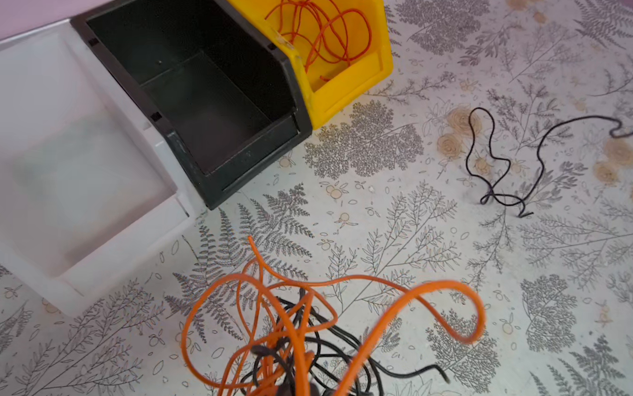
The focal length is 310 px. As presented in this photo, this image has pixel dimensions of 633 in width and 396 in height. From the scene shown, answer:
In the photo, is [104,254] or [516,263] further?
[516,263]

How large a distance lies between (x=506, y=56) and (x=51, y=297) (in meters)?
0.537

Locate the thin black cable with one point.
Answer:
(614, 134)

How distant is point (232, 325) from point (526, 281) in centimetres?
27.1

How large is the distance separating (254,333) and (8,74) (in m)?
0.272

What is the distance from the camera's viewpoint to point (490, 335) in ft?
0.900

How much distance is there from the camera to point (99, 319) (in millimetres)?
235

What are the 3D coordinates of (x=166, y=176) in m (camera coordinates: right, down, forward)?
(-0.120, -0.016, 0.245)

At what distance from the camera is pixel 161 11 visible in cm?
30.0

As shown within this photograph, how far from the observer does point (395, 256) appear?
0.293m

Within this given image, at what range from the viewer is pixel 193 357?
0.767ft

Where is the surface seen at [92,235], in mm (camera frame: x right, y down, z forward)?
(-195, 30, 260)

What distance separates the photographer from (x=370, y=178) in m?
0.326

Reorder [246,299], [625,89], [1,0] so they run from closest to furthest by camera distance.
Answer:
[246,299] < [1,0] < [625,89]

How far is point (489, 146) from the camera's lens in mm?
363

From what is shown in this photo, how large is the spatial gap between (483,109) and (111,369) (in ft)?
1.456

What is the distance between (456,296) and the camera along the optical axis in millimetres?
285

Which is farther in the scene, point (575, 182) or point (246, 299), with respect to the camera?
point (575, 182)
